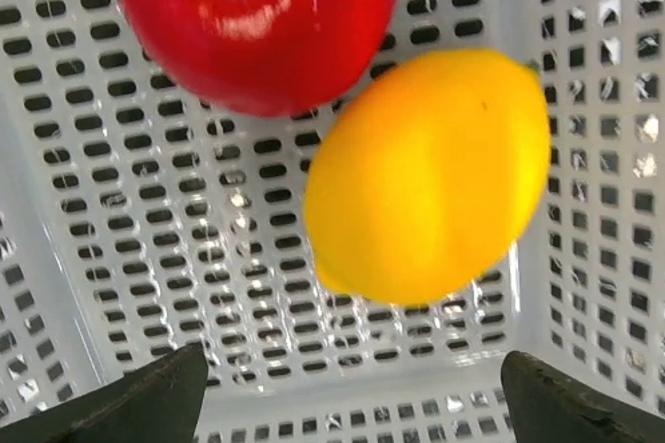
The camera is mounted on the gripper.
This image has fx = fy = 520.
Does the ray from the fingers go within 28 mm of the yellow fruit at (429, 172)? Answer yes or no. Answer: No.
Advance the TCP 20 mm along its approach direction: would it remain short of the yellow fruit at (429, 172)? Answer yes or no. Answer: Yes.
